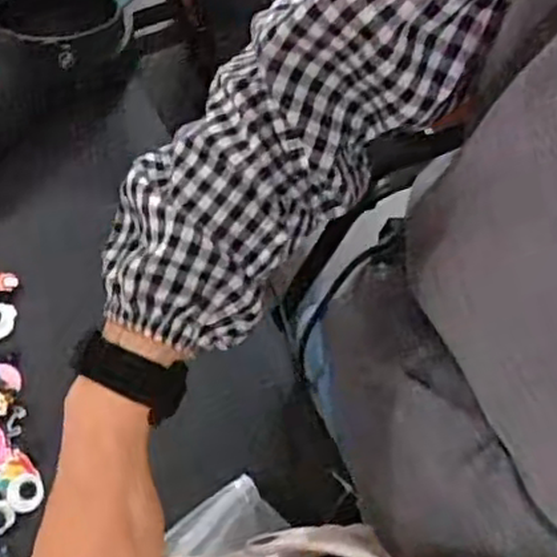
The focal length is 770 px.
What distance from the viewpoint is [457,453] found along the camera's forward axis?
1.376 ft

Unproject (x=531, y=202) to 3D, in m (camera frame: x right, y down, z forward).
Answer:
(0.094, -0.029, 0.296)

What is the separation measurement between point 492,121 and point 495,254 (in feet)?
0.177

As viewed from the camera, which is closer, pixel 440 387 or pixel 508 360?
pixel 508 360

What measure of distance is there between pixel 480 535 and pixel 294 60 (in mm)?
256

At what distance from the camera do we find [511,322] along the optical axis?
1.077ft

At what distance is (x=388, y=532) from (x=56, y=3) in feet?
1.549

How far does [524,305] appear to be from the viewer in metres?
0.320

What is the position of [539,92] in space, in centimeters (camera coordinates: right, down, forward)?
(9.4, -6.8, 28.4)

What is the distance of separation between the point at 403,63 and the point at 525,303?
0.108 m

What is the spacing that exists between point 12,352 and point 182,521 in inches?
6.94

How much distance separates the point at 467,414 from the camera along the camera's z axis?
1.346ft

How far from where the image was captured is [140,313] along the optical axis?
1.287 feet

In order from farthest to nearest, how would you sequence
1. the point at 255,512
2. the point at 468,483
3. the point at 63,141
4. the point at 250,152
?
1. the point at 63,141
2. the point at 255,512
3. the point at 468,483
4. the point at 250,152

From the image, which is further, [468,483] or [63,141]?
[63,141]

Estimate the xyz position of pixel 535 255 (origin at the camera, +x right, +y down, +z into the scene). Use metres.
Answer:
(0.097, -0.009, 0.305)

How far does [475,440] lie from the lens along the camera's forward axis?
0.411m

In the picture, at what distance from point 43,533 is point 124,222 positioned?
0.558 feet

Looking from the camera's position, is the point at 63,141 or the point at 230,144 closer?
the point at 230,144

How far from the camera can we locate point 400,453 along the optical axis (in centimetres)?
44.9

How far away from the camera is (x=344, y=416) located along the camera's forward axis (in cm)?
50.0

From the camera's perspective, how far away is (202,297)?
1.285 ft

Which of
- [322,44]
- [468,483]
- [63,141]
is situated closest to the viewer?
[322,44]
